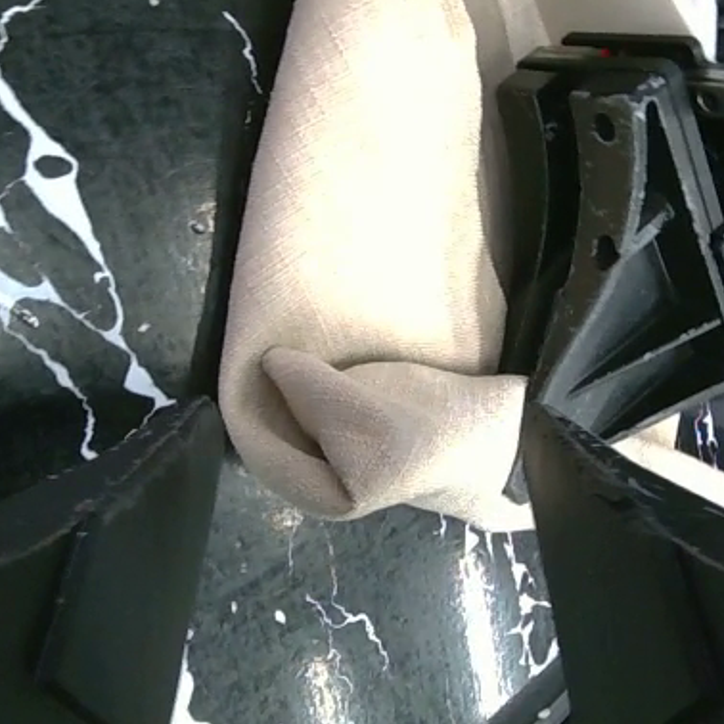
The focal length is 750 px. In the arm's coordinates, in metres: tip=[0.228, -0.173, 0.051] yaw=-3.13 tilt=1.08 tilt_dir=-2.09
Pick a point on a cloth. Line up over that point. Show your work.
Cloth: pixel (364, 395)
Spot straight below the gripper: (294, 409)
Error right in the picture ~ 0.014 m
Error up in the picture ~ 0.003 m
Picture right, in the arm's axes = (cos(yaw), sin(yaw)) = (cos(-3.13), sin(-3.13)) = (-1.000, -0.012)
Picture up, in the arm's axes = (-sin(yaw), cos(yaw)) = (0.012, -1.000)
Move = error right * picture right + error up * picture up = 0.014 * (-1.000, -0.012) + 0.003 * (0.012, -1.000) = (-0.014, -0.003) m
Target = tip + move = (0.228, -0.173) + (-0.014, -0.003) = (0.214, -0.176) m
Distance to move = sqrt((-0.014)**2 + (-0.003)**2) = 0.014 m
Lined up before the move (within 0.02 m)? 0.014 < 0.02, so yes
